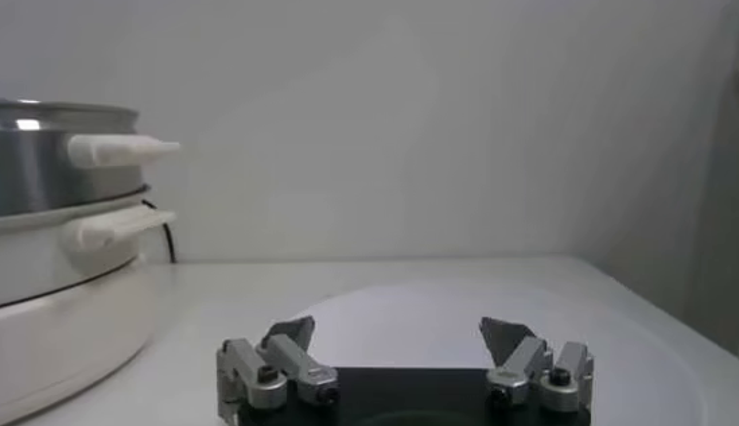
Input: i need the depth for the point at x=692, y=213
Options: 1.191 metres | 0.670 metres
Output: 0.670 metres
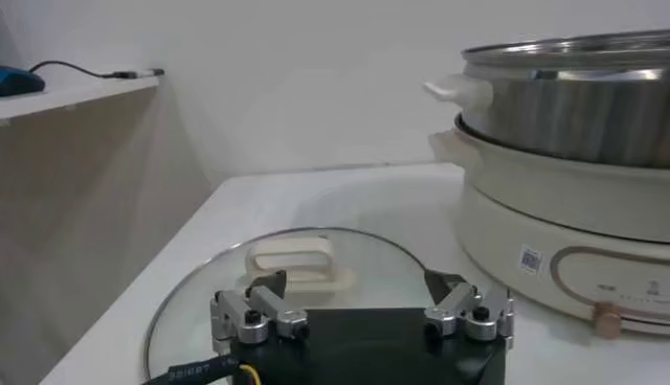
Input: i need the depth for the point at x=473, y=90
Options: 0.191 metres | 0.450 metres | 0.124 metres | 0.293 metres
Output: 0.293 metres
